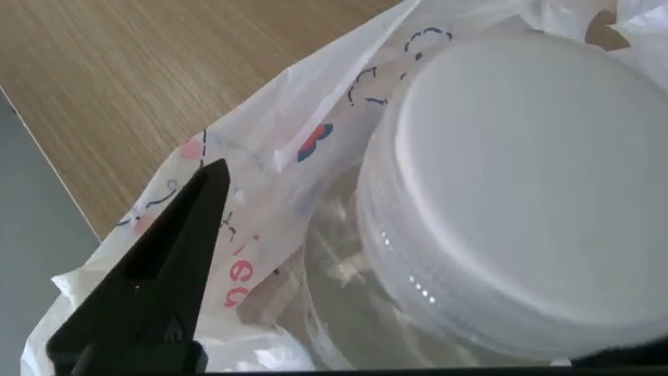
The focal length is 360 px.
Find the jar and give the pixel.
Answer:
(344,275)

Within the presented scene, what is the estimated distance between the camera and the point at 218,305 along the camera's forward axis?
0.530ft

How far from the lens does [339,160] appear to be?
21.0 cm

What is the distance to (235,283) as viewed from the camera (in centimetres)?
17.1

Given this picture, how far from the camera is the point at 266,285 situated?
21.9 centimetres

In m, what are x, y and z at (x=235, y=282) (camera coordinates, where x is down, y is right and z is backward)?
(0.046, -0.048, -0.172)

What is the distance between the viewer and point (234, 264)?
0.574ft

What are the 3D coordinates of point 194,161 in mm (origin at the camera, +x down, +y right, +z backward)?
(-12, -65, -163)

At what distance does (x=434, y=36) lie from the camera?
20.1cm

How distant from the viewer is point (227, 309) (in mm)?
162

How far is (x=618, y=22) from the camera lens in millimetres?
264
